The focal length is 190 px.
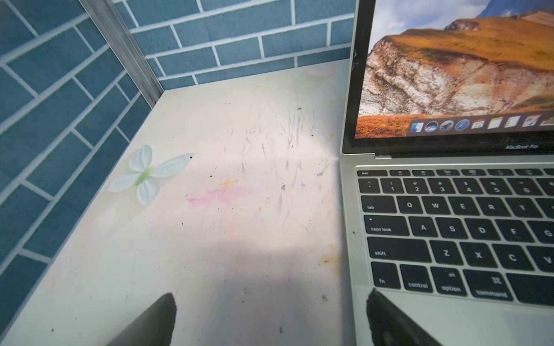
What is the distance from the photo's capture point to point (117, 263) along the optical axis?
0.624 feet

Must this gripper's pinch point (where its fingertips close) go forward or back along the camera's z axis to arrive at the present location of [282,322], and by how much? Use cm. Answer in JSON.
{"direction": "forward", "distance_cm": 4.1}

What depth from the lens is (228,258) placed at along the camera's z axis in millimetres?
170

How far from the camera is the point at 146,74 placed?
39.6 cm

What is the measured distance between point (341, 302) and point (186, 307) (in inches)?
4.67

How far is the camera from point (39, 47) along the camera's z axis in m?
0.26

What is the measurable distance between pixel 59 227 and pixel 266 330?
316mm

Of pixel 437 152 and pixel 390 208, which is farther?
pixel 437 152

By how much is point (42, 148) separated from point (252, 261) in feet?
1.05

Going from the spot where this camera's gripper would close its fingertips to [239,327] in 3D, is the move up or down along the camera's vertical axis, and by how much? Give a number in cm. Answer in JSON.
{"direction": "down", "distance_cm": 4.5}

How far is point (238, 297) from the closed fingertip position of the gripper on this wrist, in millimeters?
68

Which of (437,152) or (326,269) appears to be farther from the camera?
(437,152)

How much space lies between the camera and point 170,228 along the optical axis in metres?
0.20

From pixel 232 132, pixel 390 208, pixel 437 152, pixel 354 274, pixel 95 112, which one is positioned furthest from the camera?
pixel 95 112

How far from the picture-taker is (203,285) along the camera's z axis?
16.1 cm

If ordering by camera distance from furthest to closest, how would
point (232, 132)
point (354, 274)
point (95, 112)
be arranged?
point (95, 112)
point (232, 132)
point (354, 274)

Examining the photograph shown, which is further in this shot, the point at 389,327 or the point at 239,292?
the point at 239,292

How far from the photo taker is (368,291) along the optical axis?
13.0cm

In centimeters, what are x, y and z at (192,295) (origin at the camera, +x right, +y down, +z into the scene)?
(-6.4, 8.4, 15.9)

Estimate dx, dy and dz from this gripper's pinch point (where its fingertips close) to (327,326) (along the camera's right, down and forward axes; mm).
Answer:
(38, 38, 34)

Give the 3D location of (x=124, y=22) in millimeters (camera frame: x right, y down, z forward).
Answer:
(-260, -274, 347)

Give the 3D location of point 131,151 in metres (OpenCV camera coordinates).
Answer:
(-0.215, -0.049, 0.299)

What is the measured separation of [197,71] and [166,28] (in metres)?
0.08

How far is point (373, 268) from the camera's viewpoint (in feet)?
0.45

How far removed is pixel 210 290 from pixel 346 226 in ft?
0.39

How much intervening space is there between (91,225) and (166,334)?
0.712 ft

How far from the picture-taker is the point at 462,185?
16.3 centimetres
